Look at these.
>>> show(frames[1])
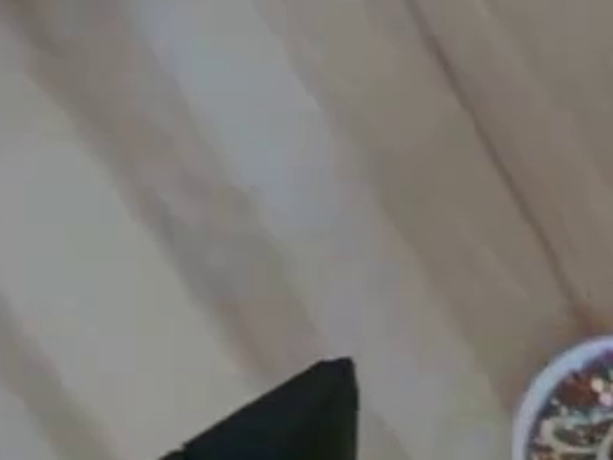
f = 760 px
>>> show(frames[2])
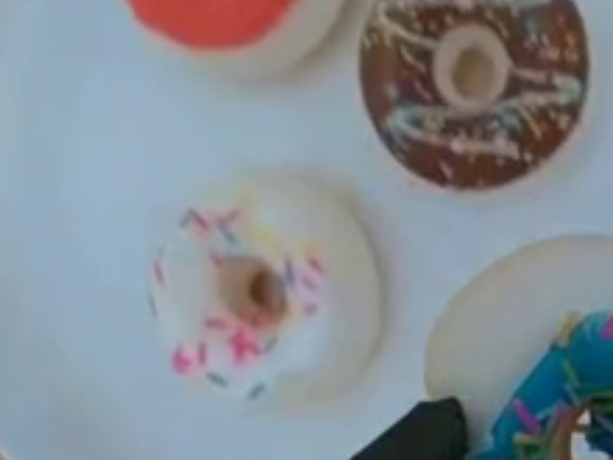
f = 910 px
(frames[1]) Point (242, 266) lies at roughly 0.174 m from the camera.
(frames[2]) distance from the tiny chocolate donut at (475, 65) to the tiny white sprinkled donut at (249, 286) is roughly 0.066 m
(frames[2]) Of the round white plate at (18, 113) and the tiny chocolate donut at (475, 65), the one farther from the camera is the round white plate.
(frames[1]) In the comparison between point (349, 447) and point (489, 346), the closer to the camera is point (349, 447).
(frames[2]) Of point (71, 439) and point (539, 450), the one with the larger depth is point (71, 439).
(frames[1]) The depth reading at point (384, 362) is 0.171 m.
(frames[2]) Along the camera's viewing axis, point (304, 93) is 0.199 m out.
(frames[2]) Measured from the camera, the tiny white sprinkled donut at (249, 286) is 0.198 m away.
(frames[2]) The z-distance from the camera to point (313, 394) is 0.199 m.
